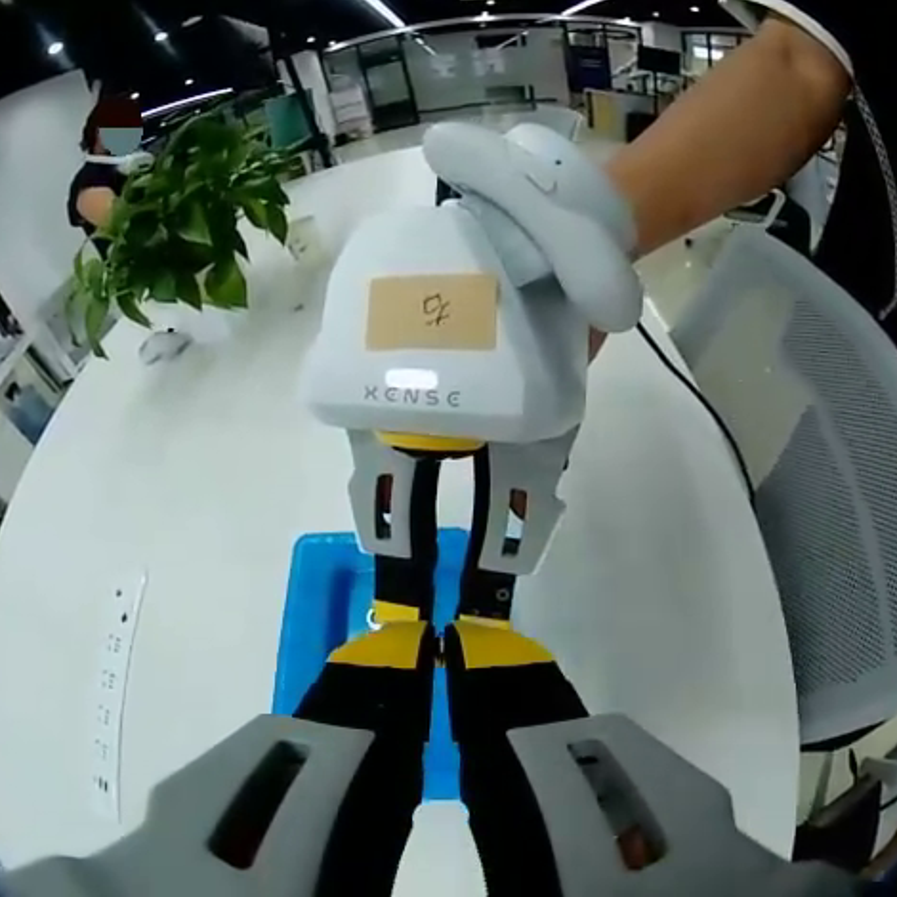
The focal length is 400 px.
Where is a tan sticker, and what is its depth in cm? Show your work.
Location: (432, 310)
Opposite edges: (369, 312), (495, 312)
Span in pixels = 495 - 369 = 126 px
Actual span: about 2.5 cm
Distance from the camera = focal length * actual span / span in pixels = 400 * 2.5 / 126 = 7.9 cm
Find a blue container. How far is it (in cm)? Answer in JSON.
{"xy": [329, 596], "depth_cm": 27.9}
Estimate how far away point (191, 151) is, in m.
0.384
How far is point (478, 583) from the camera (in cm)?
15.4
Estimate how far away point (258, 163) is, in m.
0.419
